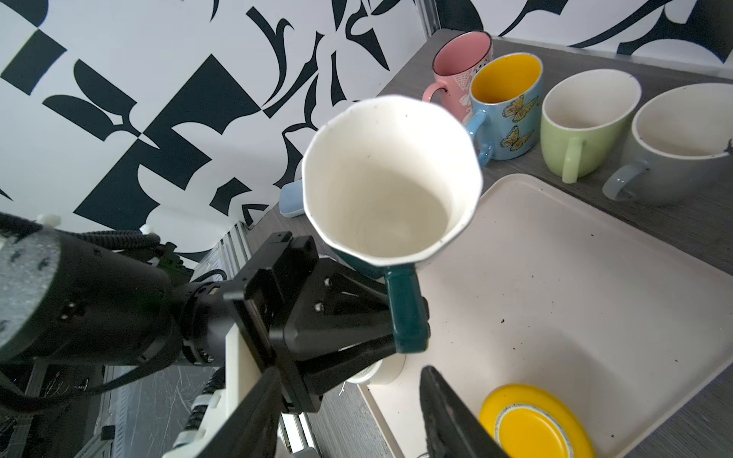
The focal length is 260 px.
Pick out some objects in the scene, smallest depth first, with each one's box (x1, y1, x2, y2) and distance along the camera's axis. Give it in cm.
yellow bowl: [479, 384, 595, 458], 20.9 cm
beige tray: [365, 174, 733, 458], 32.0 cm
light green mug: [540, 69, 641, 184], 32.8 cm
blue butterfly mug: [467, 53, 543, 167], 39.2 cm
pink mug: [422, 31, 493, 125], 44.3 cm

